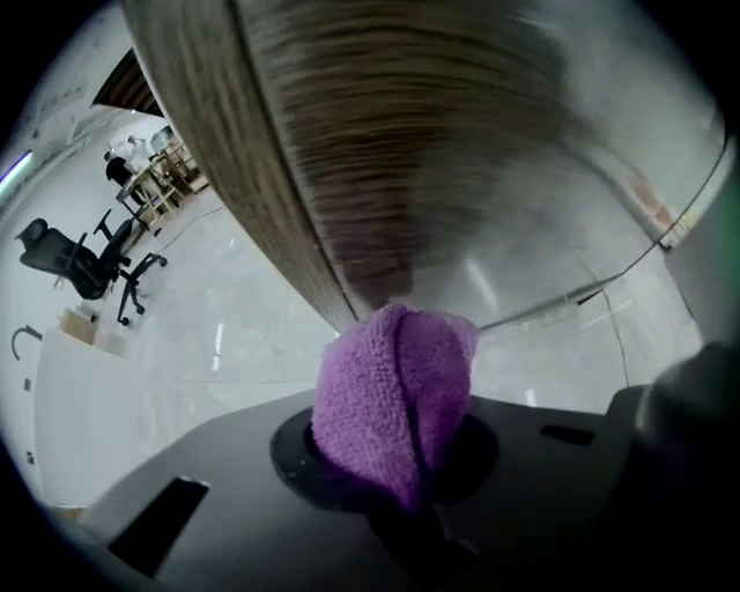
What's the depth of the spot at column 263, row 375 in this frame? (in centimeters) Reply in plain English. 44.1 cm or so.
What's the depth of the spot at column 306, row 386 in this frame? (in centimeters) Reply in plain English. 41.7 cm or so.
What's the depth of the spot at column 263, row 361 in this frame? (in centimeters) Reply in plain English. 46.1 cm or so.
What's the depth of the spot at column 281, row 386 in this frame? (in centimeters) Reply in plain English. 42.3 cm or so.
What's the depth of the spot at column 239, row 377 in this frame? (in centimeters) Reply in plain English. 44.2 cm or so.
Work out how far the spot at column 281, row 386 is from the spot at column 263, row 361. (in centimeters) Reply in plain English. About 10.2 cm, straight-line.
